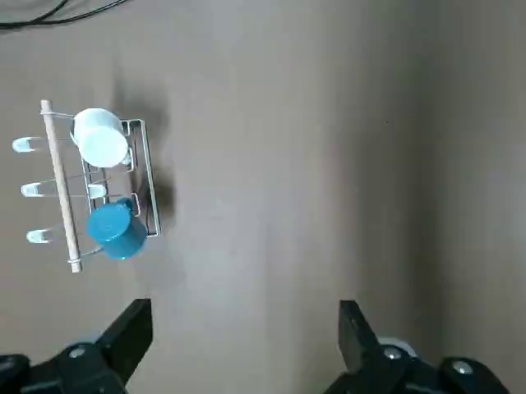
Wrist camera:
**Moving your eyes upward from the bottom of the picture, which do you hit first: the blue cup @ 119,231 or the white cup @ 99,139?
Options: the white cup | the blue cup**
the blue cup

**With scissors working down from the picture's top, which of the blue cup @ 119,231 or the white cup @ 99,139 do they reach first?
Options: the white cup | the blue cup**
the white cup

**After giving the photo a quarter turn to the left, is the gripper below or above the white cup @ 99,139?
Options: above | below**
above

